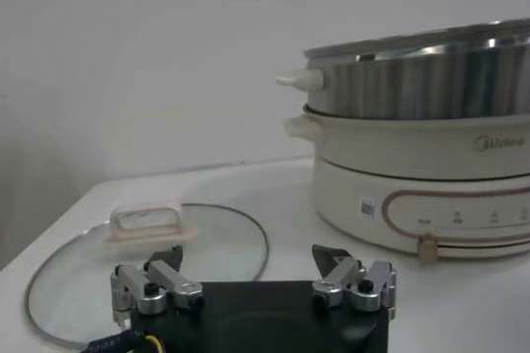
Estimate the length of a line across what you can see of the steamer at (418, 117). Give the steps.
Real size ≈ 20.4 cm
Edge pixels: (408, 35), (437, 255)
Size in pixels = √((437 - 408)² + (255 - 35)²) = 222 px
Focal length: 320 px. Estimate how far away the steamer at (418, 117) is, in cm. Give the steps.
Depth = focal length × real size / size in pixels = 320 × 20.4 / 222 = 29.4 cm
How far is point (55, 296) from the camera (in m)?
0.349
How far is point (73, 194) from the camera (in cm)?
75.7
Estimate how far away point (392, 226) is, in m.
0.329
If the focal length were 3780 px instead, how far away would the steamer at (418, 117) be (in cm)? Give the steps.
Depth = focal length × real size / size in pixels = 3780 × 20.4 / 222 = 347.4 cm
